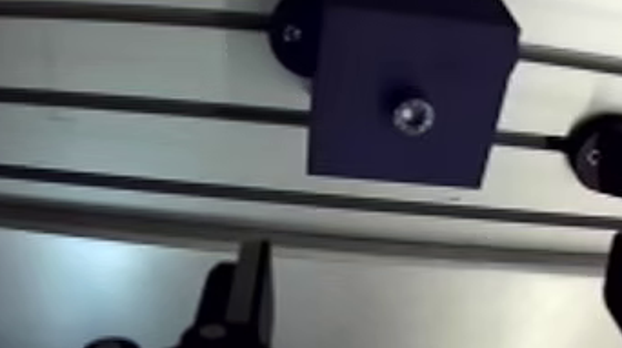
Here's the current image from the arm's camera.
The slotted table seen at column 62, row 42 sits 13 in from the camera.
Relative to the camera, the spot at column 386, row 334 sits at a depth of 17 in.
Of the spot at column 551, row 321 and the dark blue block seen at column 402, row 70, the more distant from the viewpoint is the spot at column 551, row 321.
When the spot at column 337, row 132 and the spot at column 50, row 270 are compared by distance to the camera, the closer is the spot at column 337, row 132.
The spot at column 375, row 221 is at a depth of 15 in.
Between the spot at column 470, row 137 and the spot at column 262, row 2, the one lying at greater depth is the spot at column 262, row 2.
